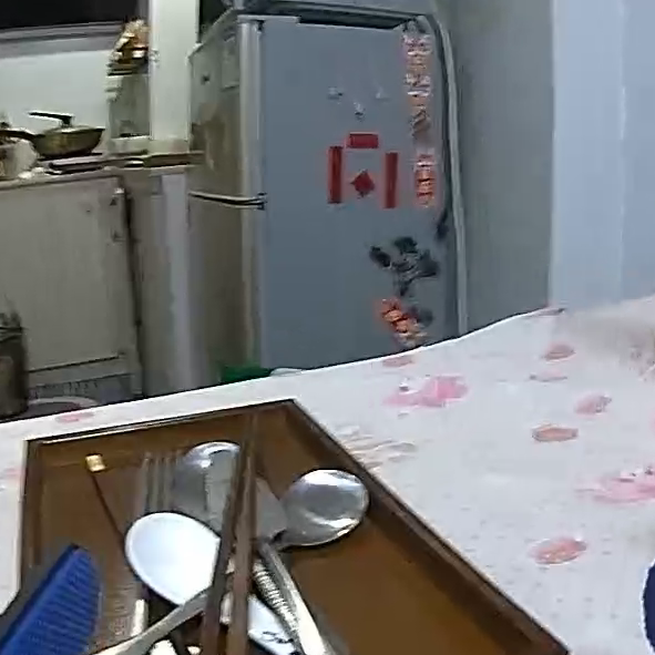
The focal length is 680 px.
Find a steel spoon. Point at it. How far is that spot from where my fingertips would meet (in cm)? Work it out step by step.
Where the fingertips would meet: pixel (364, 536), depth ≈ 13.1 cm
Steel spoon: pixel (326, 508), depth ≈ 31.7 cm
Forward = object depth - fingertip depth = 31.7 - 13.1 = 18.6 cm
Right of the fingertips ≈ -1.9 cm
Down from the fingertips ≈ 3.6 cm
Total distance = √(forward² + right² + down²) = √(18.6² + (-1.9)² + 3.6²) = 19.0 cm
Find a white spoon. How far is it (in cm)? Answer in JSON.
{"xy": [174, 552], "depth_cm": 26.8}
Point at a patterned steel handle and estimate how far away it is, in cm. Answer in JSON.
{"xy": [307, 641], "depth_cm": 22.5}
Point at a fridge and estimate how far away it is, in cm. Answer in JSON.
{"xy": [340, 181], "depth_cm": 113.8}
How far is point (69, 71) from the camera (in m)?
2.41
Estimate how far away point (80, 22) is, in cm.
232.5
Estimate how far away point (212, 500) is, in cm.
31.6
